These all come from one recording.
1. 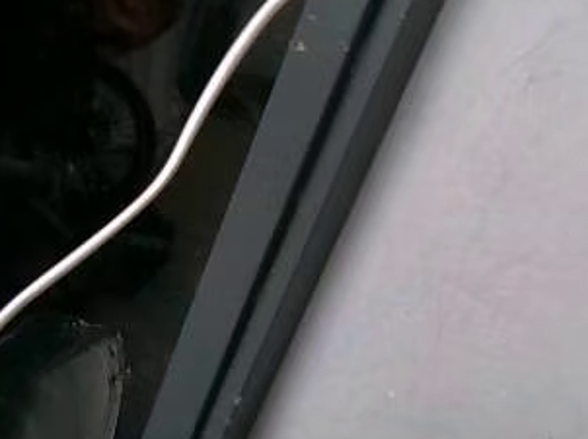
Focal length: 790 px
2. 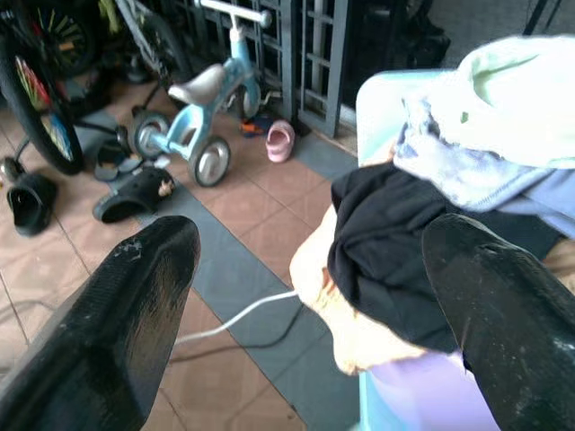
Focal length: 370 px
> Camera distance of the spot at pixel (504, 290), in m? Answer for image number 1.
0.614
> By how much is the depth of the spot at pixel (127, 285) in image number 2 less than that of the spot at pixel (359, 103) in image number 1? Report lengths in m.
0.537
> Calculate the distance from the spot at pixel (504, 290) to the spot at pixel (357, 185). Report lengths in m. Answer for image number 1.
0.143
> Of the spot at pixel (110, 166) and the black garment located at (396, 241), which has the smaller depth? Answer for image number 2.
black garment located at (396, 241)
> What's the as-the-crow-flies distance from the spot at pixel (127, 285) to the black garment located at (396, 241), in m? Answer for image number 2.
0.266
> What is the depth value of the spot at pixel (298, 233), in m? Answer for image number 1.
0.647
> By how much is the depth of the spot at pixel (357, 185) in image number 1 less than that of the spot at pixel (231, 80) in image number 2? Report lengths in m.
0.581
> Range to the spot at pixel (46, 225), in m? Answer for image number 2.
1.088
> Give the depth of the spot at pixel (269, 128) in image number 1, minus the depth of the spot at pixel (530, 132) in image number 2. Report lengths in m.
0.367
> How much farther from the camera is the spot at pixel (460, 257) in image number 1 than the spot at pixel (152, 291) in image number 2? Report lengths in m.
0.562
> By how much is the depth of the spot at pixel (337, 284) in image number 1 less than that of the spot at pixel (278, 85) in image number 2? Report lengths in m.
0.660
